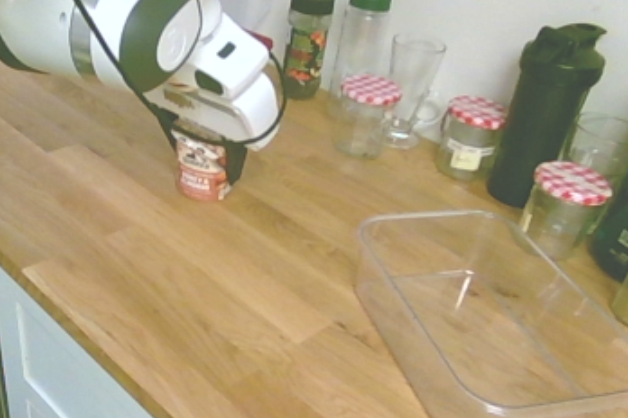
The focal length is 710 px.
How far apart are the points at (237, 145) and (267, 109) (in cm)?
7.0
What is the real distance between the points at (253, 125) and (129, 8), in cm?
19.3
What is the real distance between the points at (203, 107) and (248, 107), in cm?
7.0
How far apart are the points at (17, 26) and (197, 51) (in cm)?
16.7
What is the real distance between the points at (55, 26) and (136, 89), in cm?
8.0
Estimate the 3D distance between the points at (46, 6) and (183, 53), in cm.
11.6
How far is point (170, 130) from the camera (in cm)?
83.3
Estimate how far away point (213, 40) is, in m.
0.672
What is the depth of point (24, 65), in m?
0.619
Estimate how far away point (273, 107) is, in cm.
71.3
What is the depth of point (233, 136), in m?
0.740
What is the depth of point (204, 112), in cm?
74.2
